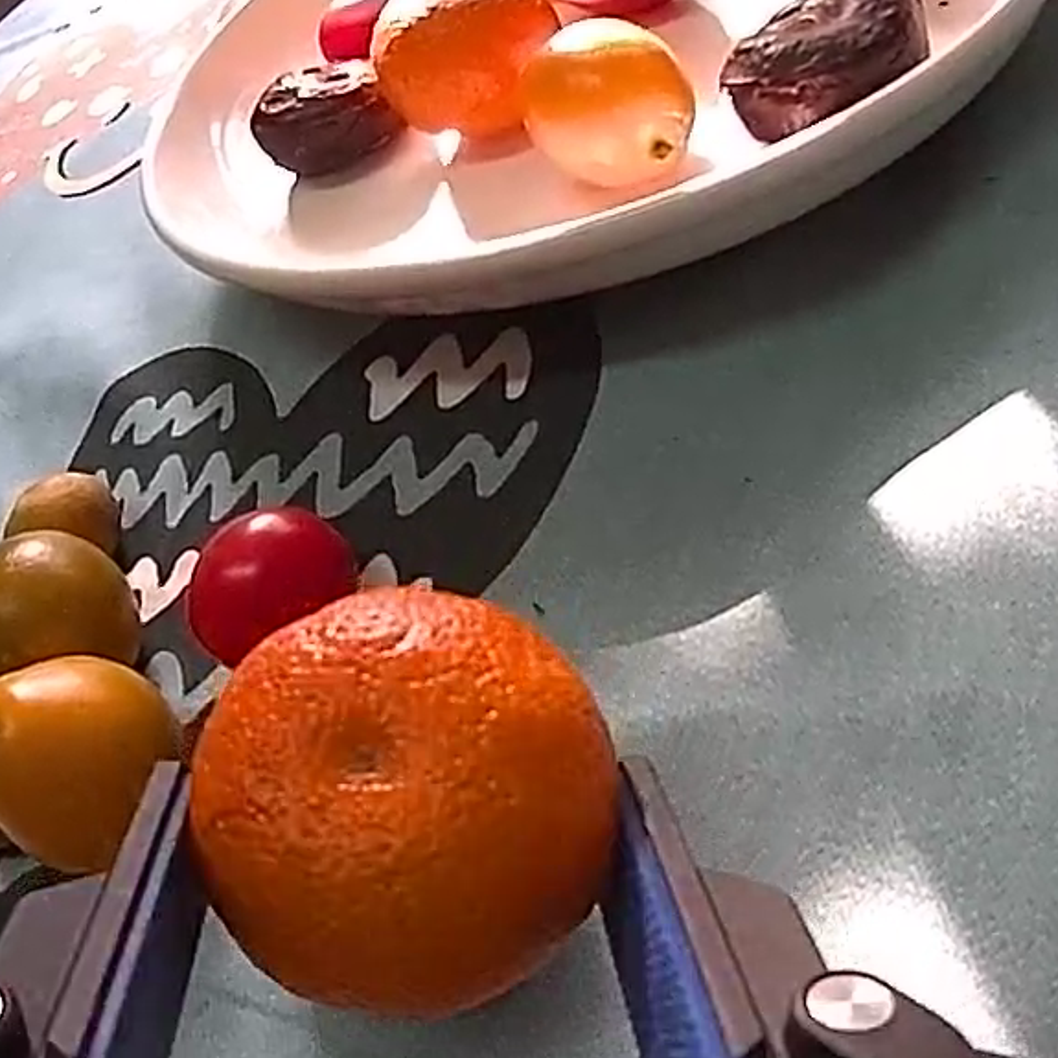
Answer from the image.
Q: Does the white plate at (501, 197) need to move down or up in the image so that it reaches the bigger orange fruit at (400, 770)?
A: Down
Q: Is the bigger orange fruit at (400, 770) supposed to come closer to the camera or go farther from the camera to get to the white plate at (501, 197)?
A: Farther
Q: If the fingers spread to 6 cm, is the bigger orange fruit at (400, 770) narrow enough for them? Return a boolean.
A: True
